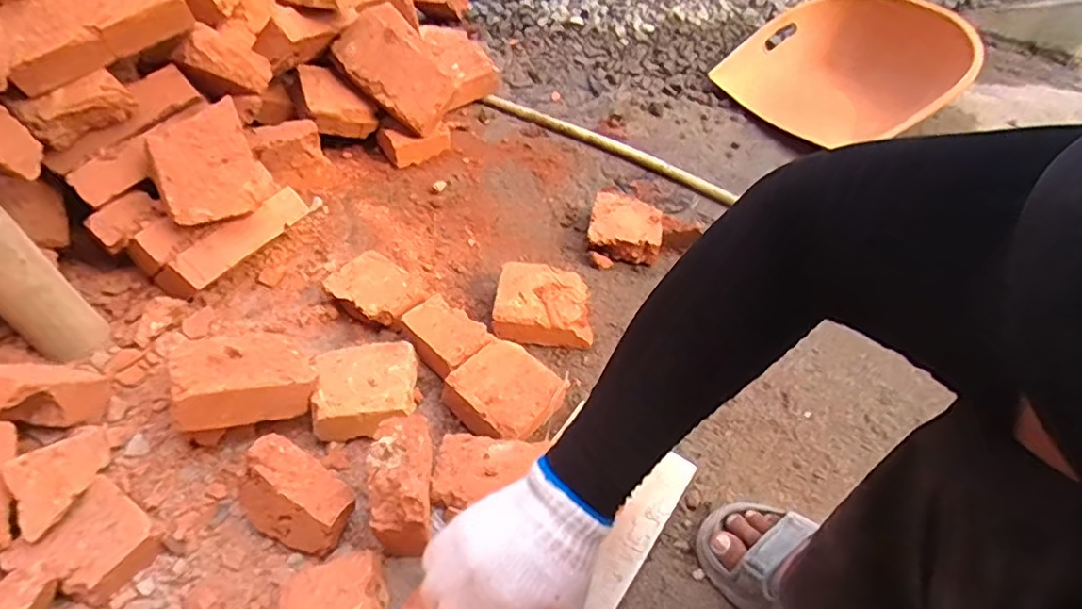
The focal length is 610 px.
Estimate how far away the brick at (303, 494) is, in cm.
61.1
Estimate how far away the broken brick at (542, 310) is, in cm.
82.1
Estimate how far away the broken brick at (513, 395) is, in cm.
72.2
